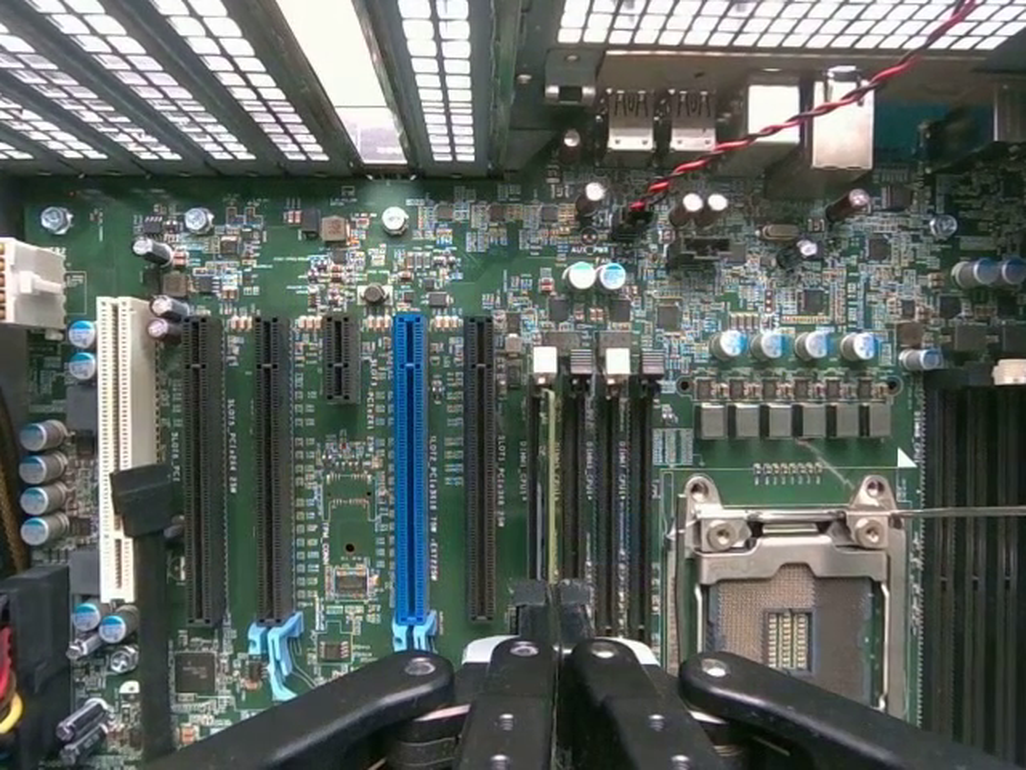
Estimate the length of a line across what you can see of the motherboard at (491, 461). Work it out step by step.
Actual span ≈ 26.9 cm
Edge pixels: (35, 474), (924, 449)
Span in pixels = √((924 - 35)² + (474 - 449)²) = 889 px
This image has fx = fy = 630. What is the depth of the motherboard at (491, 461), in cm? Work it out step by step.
Distance from the camera = focal length × actual span / span in pixels = 630 × 26.9 / 889 = 19.1 cm
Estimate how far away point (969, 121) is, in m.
0.181
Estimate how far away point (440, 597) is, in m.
0.193
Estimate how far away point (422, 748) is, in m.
0.089
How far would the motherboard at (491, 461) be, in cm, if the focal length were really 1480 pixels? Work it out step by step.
Distance from the camera = focal length × actual span / span in pixels = 1480 × 26.9 / 889 = 44.8 cm
